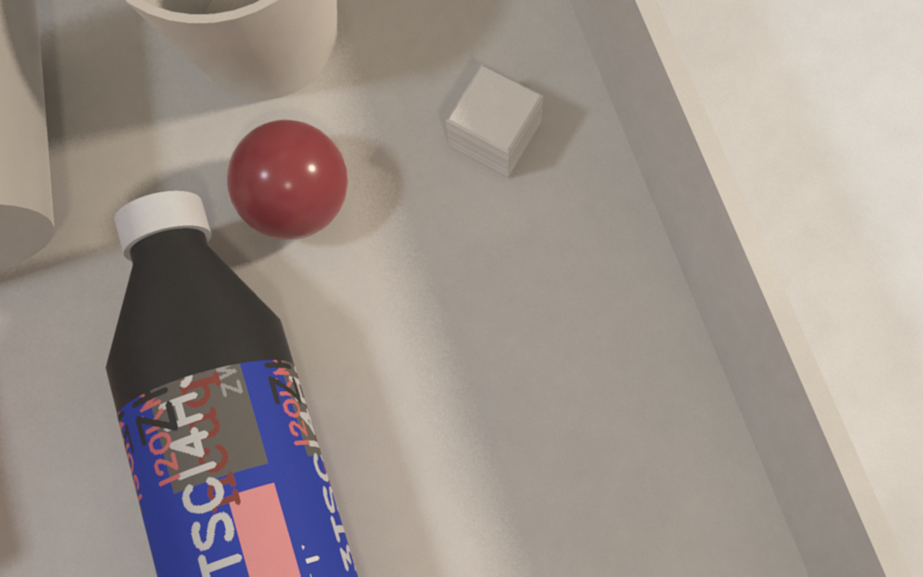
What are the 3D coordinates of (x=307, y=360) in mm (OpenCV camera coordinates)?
(-56, 26, 364)

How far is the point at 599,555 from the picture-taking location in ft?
1.124

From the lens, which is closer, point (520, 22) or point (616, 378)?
point (616, 378)

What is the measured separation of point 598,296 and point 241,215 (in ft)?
0.429

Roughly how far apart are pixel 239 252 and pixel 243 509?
4.51 inches

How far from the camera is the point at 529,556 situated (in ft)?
1.126

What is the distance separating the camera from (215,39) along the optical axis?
12.77 inches

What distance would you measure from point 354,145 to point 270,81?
0.129ft

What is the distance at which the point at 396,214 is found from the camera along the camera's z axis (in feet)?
1.235

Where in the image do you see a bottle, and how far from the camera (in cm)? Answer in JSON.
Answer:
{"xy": [214, 411], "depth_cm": 30.1}

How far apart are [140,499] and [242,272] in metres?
0.097

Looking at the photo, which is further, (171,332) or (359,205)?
(359,205)

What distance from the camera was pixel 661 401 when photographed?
35.5 centimetres

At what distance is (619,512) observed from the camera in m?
0.346

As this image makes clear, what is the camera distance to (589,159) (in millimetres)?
379

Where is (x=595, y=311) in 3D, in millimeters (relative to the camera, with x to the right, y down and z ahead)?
(49, 9, 364)

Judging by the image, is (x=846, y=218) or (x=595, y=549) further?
(x=846, y=218)

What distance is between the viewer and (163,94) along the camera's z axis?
39.3 cm
